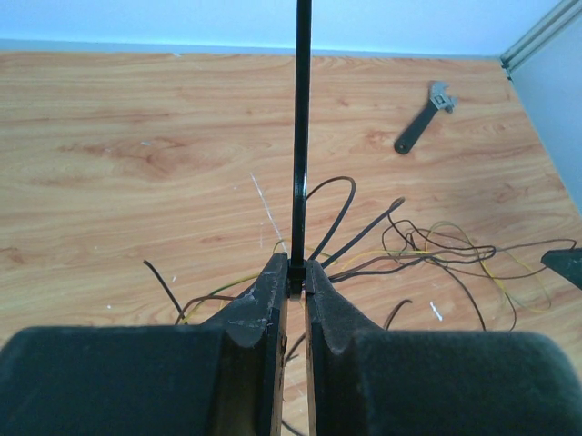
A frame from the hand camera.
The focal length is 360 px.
Estimate the real-world distance between the spot at pixel (x=64, y=258) and the spot at pixel (x=140, y=135).
1) 12.5 inches
2) 6.2 inches
3) 50.9 inches
4) 25.3 inches
-> 2
distance from camera to the spot at pixel (x=73, y=224)?
1) 46.0 inches
2) 13.9 inches
3) 25.3 inches
4) 83.7 inches
-> 2
Can you tell how far the spot at pixel (x=64, y=258) is from the camera?
1) 52.8 inches
2) 13.4 inches
3) 6.7 inches
4) 26.6 inches
-> 2
The spot at pixel (x=140, y=135) — depth?
1) 4.9 inches
2) 16.1 inches
3) 29.2 inches
4) 8.9 inches
-> 2
Relative to the spot at pixel (x=346, y=317), how far back does the spot at pixel (x=13, y=146) sit?
1) 17.1 inches
2) 10.8 inches
3) 43.0 inches
4) 27.1 inches
-> 2
The spot at pixel (x=49, y=43) is how far from the camera?
1) 8.0 inches
2) 3.9 inches
3) 33.5 inches
4) 16.3 inches
-> 4
Can you tell how far the spot at pixel (x=244, y=261) is from the camera?
1) 15.6 inches
2) 10.1 inches
3) 24.2 inches
4) 37.6 inches
-> 1
Can you measure the spot at pixel (x=346, y=317) to the spot at pixel (x=73, y=224)?
1) 14.1 inches
2) 21.1 inches
3) 9.4 inches
-> 1
